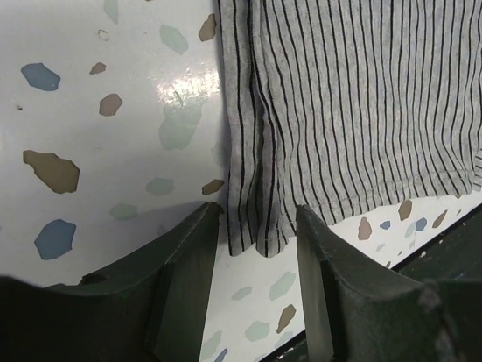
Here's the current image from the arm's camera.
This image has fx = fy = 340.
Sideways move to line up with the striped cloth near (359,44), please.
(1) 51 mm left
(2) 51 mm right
(2) 51 mm right
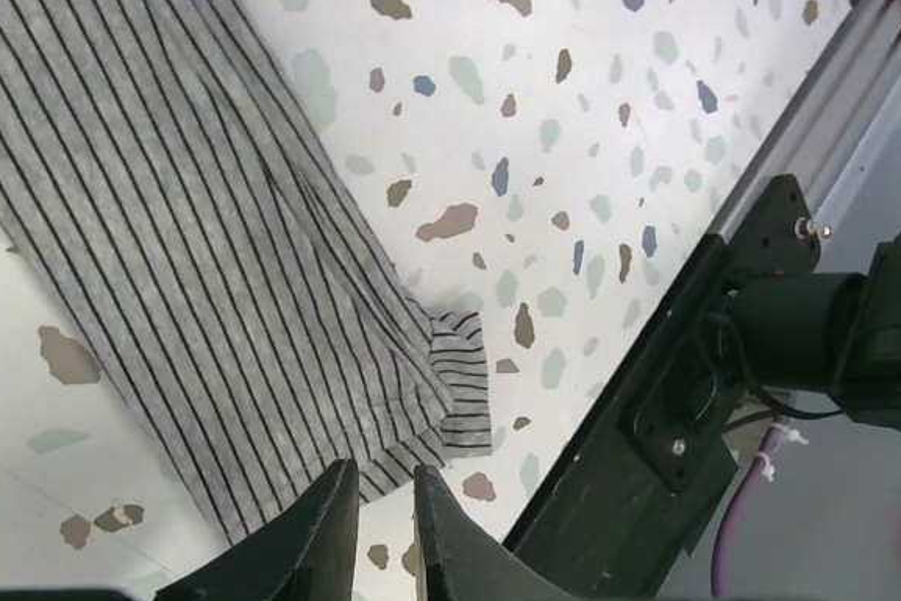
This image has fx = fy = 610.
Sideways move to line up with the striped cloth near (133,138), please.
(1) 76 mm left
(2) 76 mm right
(1) 76 mm left
